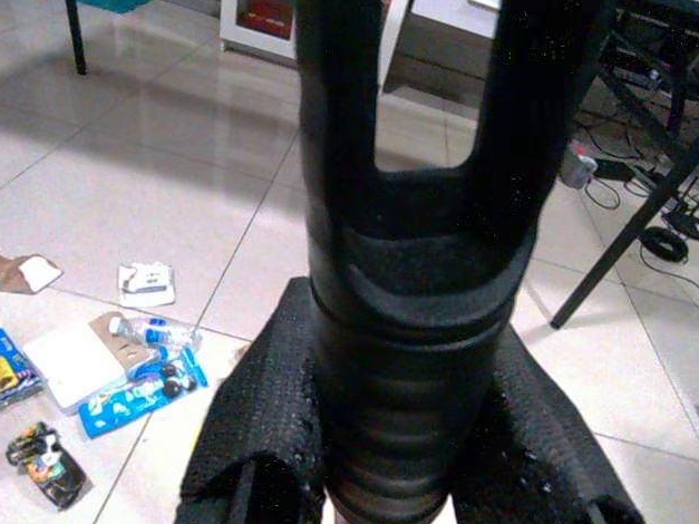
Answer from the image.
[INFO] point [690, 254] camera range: 1496 millimeters
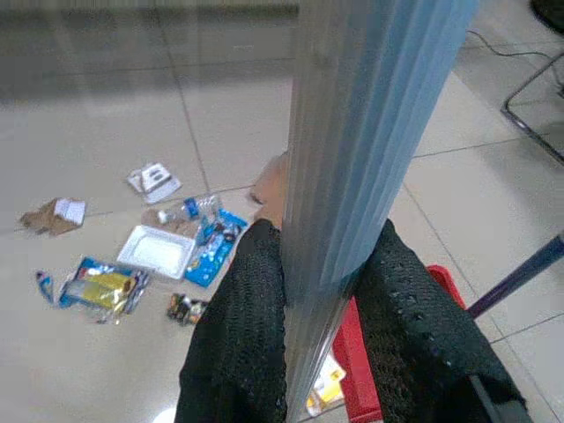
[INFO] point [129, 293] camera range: 696 millimeters
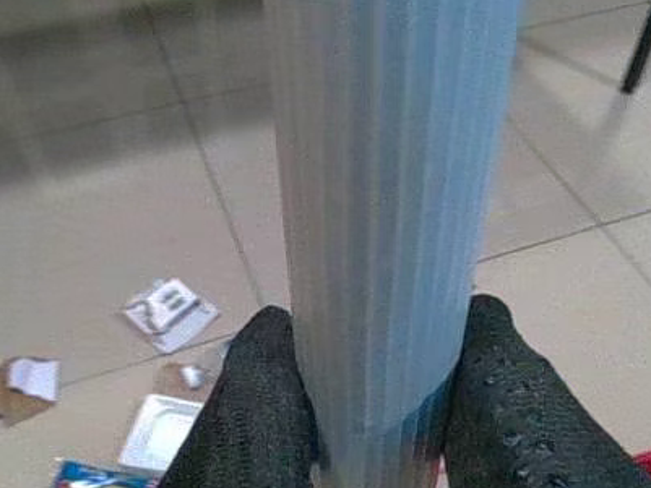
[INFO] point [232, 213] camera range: 1022 millimeters
